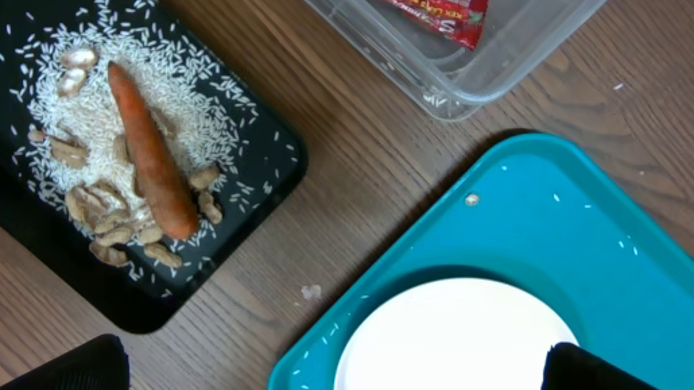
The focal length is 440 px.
Query: tool tip to the carrot stick near column 161, row 178, distance please
(Unit: inches)
Result: ~9.6 inches
Query: tool tip to the black tray near column 139, row 304, distance please
(Unit: inches)
Result: ~11.3 inches
Query: tool tip to the white plate near column 441, row 365, distance please
(Unit: inches)
Result: ~10.5 inches
